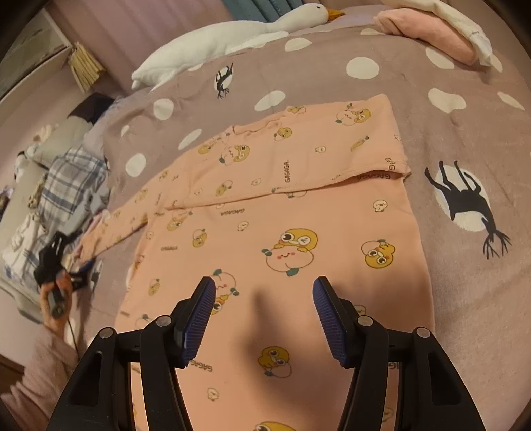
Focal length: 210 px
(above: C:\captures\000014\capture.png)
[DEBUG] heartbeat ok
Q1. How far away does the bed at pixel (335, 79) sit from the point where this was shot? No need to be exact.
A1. Around 32cm.

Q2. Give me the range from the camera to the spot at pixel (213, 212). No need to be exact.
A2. Around 25cm.

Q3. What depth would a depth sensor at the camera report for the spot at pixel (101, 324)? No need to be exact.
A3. Around 24cm.

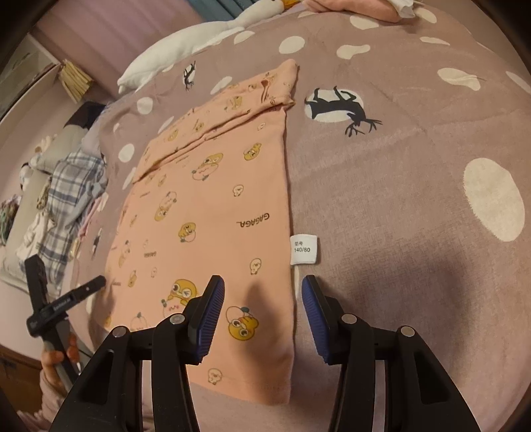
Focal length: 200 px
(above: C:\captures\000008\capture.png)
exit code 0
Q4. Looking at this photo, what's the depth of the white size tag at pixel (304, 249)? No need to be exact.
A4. Around 14cm.

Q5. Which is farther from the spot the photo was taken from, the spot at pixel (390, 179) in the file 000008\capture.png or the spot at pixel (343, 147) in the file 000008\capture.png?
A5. The spot at pixel (343, 147) in the file 000008\capture.png.

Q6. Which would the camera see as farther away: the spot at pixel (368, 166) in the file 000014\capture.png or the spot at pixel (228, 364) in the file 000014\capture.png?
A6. The spot at pixel (368, 166) in the file 000014\capture.png.

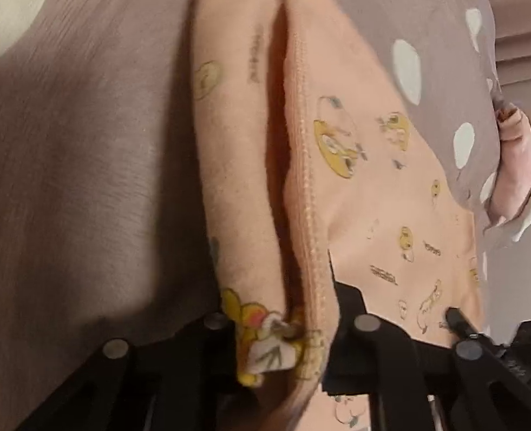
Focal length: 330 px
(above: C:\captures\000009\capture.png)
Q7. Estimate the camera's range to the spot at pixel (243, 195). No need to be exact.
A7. Around 9cm.

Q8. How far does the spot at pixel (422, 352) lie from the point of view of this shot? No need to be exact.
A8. Around 7cm.

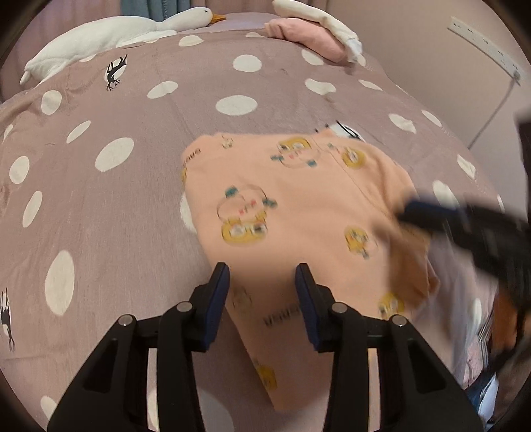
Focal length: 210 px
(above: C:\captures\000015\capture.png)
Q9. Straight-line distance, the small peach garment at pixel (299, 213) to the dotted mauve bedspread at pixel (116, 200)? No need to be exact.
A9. Around 19cm.

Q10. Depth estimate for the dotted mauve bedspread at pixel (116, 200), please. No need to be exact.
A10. Around 18cm.

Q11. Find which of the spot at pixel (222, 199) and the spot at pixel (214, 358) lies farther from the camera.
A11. The spot at pixel (222, 199).

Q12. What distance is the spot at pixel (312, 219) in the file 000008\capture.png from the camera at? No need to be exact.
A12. Around 15cm.

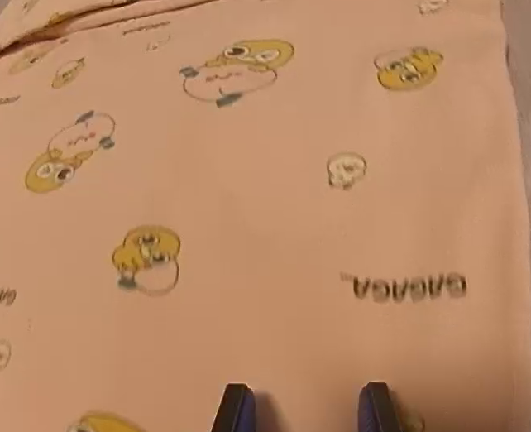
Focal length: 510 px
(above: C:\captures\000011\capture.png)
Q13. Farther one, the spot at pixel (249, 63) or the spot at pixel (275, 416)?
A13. The spot at pixel (249, 63).

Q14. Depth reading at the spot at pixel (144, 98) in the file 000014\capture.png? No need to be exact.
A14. Around 50cm.

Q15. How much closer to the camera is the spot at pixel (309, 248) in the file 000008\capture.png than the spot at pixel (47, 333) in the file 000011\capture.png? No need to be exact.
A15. 2cm.

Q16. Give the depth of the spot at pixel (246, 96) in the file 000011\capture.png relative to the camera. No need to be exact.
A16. Around 20cm.

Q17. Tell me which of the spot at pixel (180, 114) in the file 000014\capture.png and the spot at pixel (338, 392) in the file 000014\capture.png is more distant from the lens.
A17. The spot at pixel (180, 114) in the file 000014\capture.png.

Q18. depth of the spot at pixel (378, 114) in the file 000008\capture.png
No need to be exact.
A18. Around 15cm.

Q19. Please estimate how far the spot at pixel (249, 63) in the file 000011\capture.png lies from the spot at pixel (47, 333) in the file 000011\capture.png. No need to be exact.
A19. Around 13cm.

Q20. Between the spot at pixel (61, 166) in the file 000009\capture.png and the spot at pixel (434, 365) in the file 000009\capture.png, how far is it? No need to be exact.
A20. Around 10cm.

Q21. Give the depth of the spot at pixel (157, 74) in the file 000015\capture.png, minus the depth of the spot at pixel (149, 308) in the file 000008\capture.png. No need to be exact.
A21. 14cm.

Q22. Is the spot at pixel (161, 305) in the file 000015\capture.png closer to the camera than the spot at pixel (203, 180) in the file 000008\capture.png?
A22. Yes.

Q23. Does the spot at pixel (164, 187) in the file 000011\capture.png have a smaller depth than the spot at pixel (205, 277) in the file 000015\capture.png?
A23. No.

